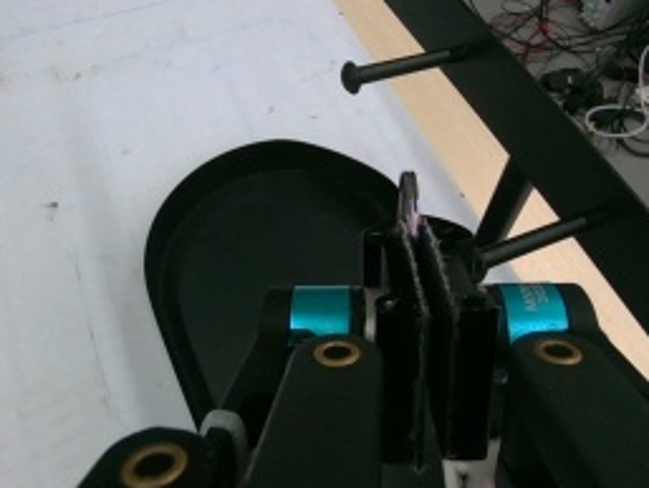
the point at x=529, y=370 camera distance = 6.5 cm
the point at x=107, y=367 distance to camera = 30.2 cm
measured depth of the point at x=498, y=203 = 19.1 cm
